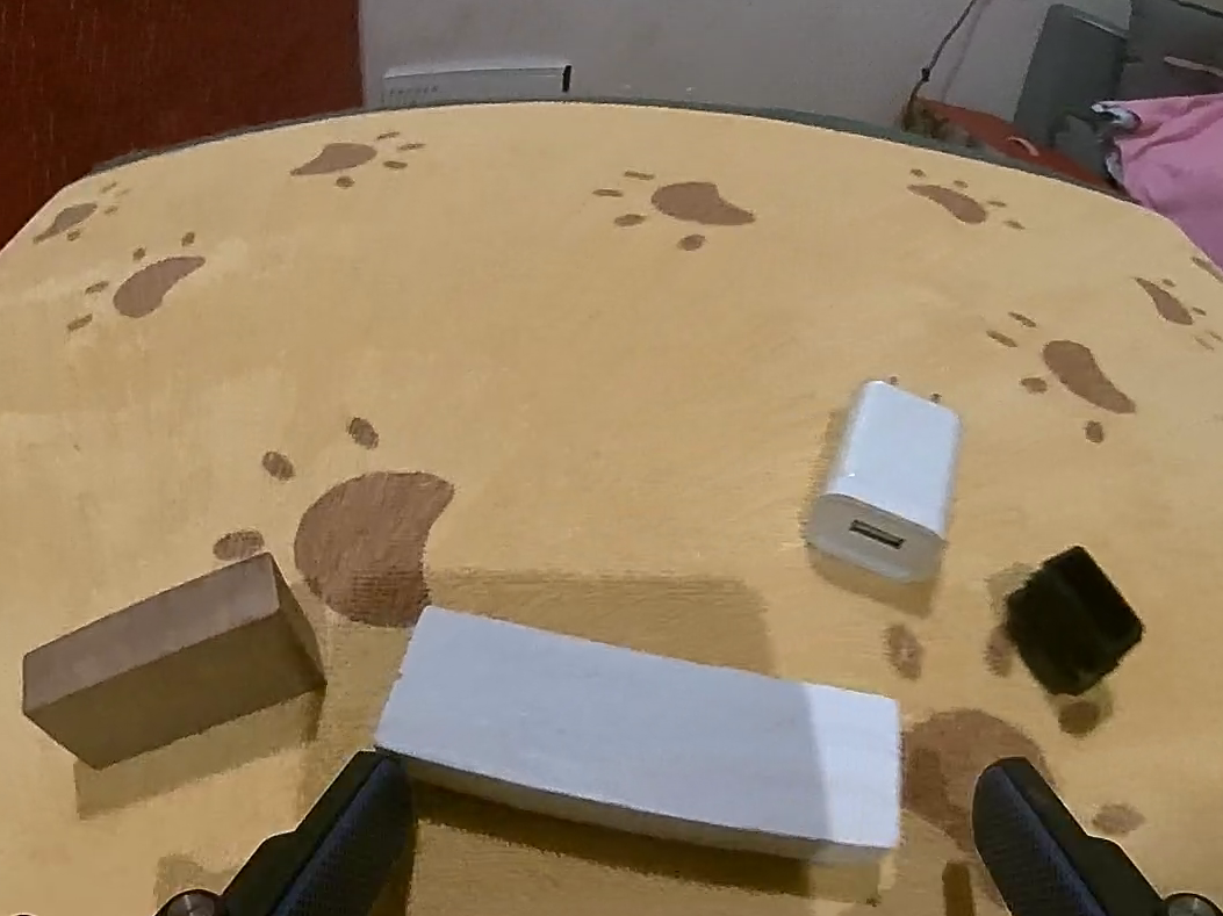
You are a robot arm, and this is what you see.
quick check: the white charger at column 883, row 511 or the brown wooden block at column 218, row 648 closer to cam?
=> brown wooden block
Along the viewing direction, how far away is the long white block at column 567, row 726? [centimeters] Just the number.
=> 11.4
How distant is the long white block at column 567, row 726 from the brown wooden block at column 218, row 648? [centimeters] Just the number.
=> 6.3
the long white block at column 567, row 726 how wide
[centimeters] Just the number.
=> 3.0
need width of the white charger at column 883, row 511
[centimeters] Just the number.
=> 2.8
